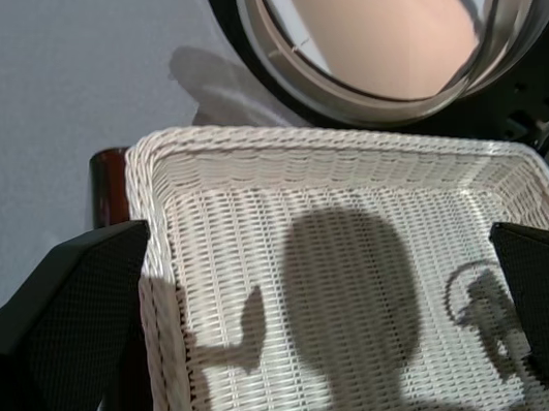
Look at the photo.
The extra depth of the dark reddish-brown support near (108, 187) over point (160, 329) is 0.07 meters.
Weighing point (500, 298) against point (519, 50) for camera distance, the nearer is point (519, 50).
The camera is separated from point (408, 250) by 0.41 meters.
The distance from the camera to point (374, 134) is 0.36 meters.
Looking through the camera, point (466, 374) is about 0.38 meters away.
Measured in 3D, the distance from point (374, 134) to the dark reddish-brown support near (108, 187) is 0.23 meters.
